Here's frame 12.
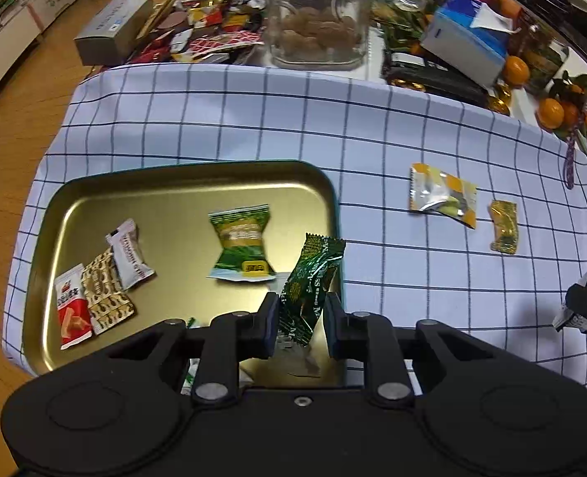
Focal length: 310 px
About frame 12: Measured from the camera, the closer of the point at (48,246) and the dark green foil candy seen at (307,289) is the dark green foil candy seen at (307,289).
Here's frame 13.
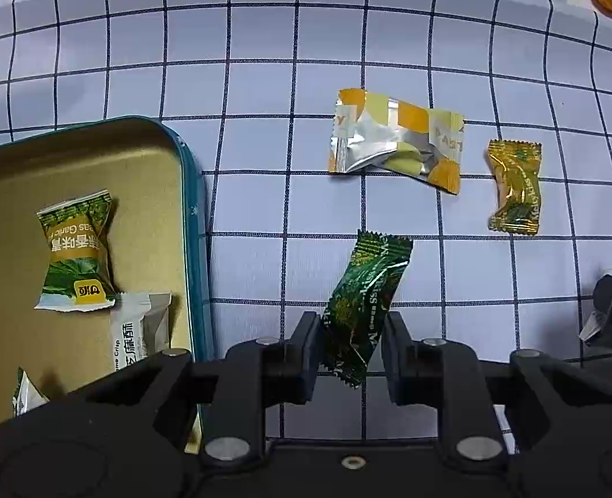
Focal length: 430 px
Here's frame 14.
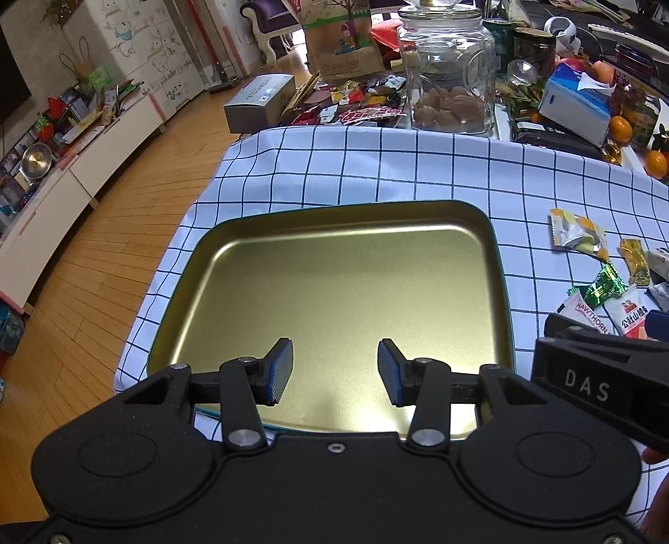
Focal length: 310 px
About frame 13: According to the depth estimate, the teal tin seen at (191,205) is twenty centimetres from the camera.
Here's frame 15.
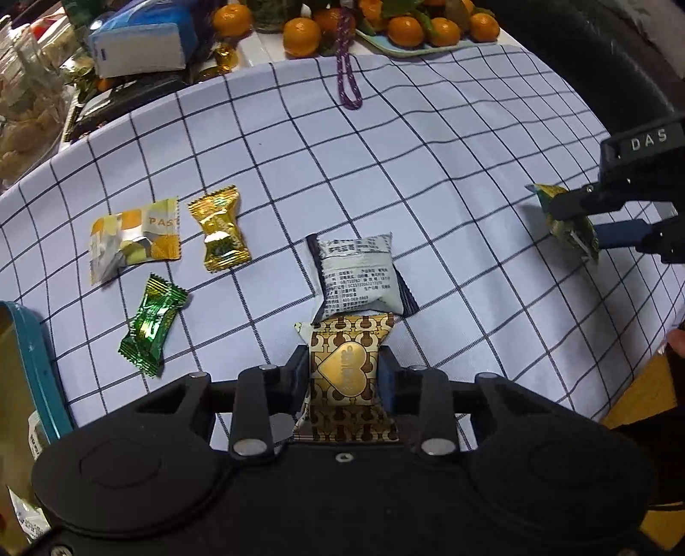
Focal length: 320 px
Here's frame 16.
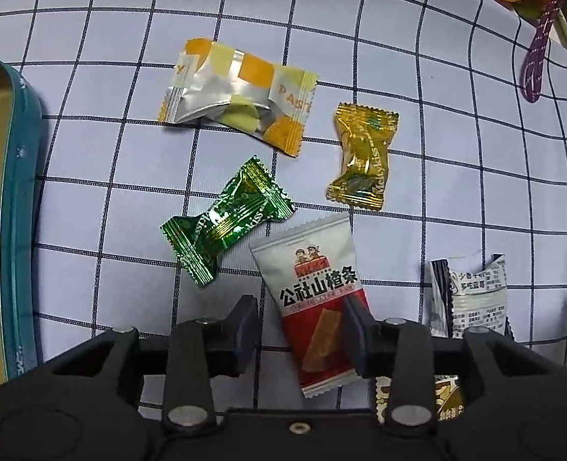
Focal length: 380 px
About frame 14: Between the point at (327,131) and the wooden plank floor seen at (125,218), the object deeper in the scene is the wooden plank floor seen at (125,218).
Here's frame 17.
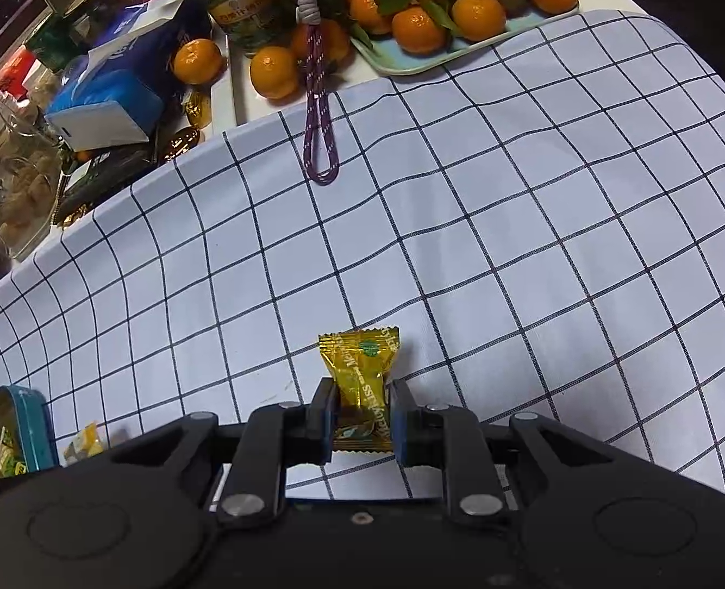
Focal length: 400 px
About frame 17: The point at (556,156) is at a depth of twenty-one centimetres.
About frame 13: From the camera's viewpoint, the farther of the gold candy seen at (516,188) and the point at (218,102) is the point at (218,102).
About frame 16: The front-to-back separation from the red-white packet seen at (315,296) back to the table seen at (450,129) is four centimetres.
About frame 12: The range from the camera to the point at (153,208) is twenty-eight centimetres.
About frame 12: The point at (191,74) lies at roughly twenty-seven centimetres from the camera.
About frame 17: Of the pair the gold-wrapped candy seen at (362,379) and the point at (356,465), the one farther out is the point at (356,465).
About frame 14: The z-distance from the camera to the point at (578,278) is twenty-three centimetres.
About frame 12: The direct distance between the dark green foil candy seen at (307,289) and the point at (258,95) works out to twenty-one centimetres.
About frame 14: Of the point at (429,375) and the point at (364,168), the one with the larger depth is the point at (364,168).
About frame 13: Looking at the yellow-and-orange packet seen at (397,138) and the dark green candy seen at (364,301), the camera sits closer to the dark green candy.
